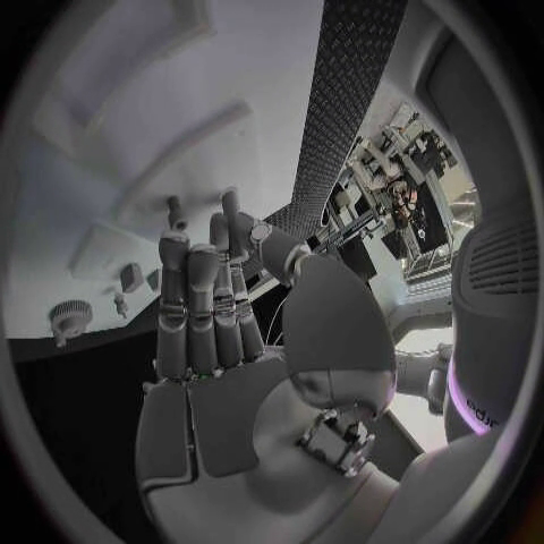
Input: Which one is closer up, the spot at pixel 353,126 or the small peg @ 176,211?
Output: the small peg @ 176,211
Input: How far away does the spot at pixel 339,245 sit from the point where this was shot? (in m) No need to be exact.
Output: 1.17 metres
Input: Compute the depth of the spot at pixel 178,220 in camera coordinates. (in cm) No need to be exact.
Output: 9 centimetres
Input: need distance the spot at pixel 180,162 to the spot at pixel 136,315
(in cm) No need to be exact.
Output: 29 centimetres
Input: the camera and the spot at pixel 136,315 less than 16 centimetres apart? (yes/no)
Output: no
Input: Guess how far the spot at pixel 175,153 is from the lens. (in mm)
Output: 71 millimetres
